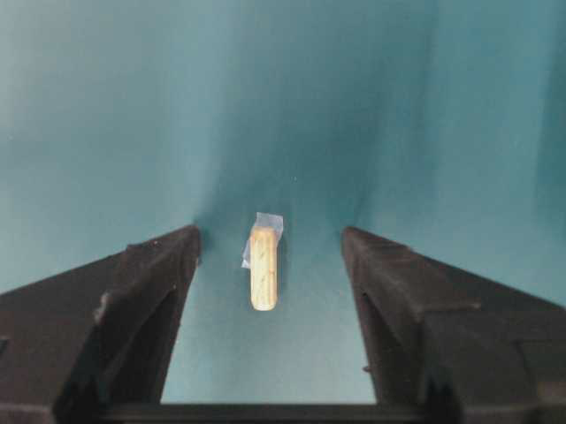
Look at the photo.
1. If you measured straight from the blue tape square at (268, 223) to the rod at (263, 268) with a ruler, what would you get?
1.4 cm
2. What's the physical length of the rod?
2.6 cm
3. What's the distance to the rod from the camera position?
17.8 cm
